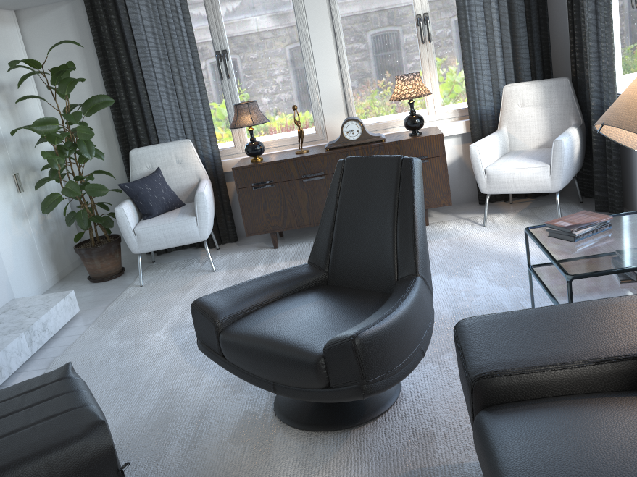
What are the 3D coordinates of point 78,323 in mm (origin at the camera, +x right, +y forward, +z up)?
(-1372, 3701, -484)

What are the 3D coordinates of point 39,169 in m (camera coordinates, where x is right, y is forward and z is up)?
(-1.97, 4.56, 0.49)

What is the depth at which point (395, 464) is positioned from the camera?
1966mm

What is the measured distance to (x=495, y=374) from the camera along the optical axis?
5.24ft

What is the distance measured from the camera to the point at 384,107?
4.57 metres

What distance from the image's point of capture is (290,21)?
4440 mm

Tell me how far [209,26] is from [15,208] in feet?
5.87

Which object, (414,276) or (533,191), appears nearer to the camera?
(414,276)

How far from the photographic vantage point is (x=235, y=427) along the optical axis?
7.61ft

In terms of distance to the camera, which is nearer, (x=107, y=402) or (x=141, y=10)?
(x=107, y=402)

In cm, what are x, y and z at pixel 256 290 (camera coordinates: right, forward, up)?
(-24, 246, -20)

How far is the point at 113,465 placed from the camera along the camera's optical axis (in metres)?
1.81

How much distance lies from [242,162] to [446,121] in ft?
4.84

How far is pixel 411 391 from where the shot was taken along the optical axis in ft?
7.68

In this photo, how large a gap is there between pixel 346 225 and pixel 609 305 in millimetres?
1052

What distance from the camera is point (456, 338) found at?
180cm

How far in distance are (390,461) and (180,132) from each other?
3.16 metres

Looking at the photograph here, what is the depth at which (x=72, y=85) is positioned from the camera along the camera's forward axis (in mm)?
3934

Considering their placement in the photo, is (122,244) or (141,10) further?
(122,244)

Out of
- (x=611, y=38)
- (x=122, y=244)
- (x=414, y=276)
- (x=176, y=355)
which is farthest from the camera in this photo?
(x=122, y=244)

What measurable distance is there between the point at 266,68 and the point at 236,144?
0.59m

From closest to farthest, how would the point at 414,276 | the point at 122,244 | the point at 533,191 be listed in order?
the point at 414,276 < the point at 533,191 < the point at 122,244

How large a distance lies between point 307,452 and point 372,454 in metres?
0.22
